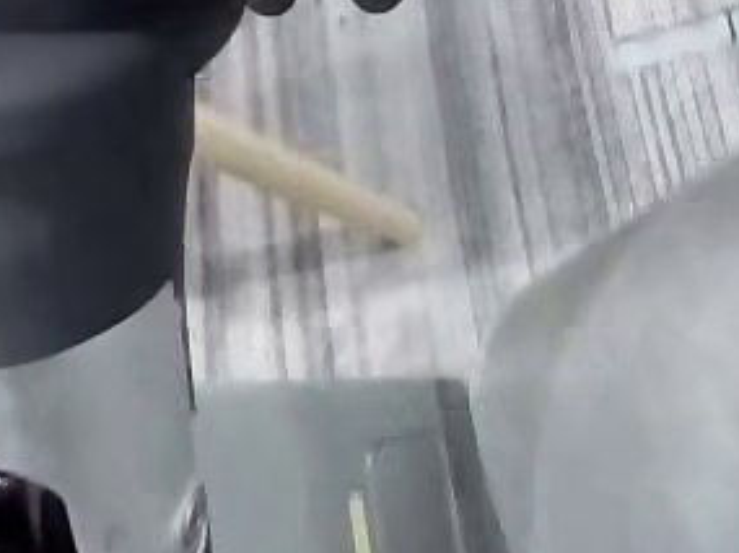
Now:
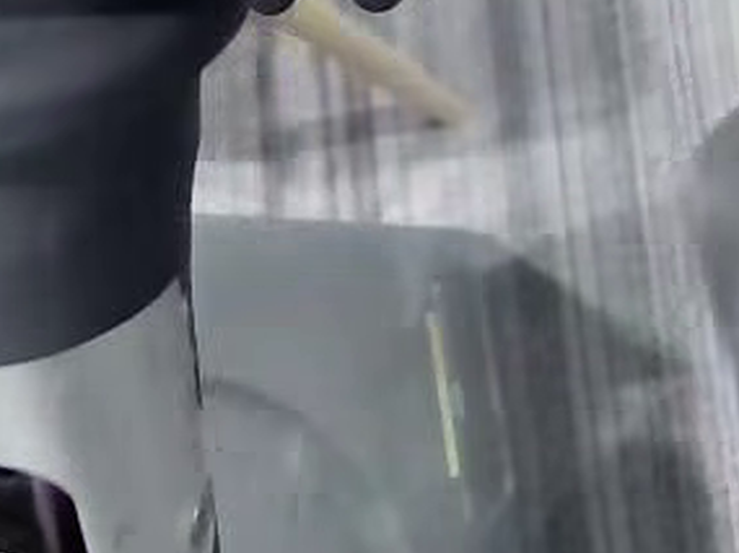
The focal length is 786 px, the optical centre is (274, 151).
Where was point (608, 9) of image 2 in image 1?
[575, 102]
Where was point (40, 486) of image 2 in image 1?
on the gripper
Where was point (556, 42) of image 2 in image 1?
[519, 143]
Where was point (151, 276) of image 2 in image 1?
on the gripper
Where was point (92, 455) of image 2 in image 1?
on the gripper
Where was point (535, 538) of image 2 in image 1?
out of view
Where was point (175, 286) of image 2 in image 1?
on the gripper
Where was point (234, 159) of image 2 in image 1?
hidden
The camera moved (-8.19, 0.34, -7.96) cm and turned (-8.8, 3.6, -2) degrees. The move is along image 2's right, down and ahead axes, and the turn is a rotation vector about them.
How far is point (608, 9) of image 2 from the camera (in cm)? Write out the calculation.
In image 1: (575, 102)
Lens distortion: small
With the camera's turn undone = (575, 102) rotated by (8.8, -3.6, 2) degrees = (529, -9)
Disparity in x = 529 - 608 = -79 px
Pixels from centre = 529 - 274 = 255 px
Depth = (focal length * move right - pixels from centre * move ahead) / disparity = (786 * (-8.19) - 255 * (-7.96)) / (-79) = (-6437.34 - (-2029.8)) / (-79) = -4407.54 / (-79) = 55.8 cm
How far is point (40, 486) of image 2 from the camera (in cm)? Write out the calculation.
In image 1: it moves with the camera, so can't triangulate
Depth by eye: about 6.0 cm
